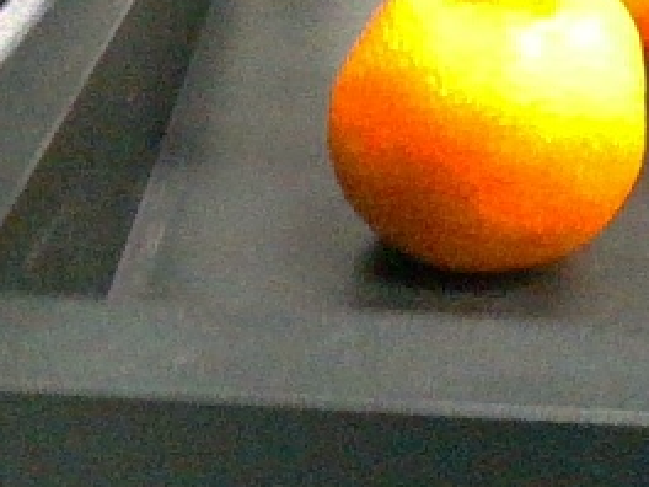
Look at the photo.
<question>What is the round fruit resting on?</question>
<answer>on a grey surface</answer>
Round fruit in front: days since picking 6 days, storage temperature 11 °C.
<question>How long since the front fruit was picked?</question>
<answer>The front fruit was picked 6 days ago.</answer>
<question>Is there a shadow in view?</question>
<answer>Yes, there is a dark shadow in view.</answer>
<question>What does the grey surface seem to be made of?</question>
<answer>It seems to be made of plastic.</answer>
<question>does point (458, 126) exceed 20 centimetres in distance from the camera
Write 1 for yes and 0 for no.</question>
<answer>1</answer>
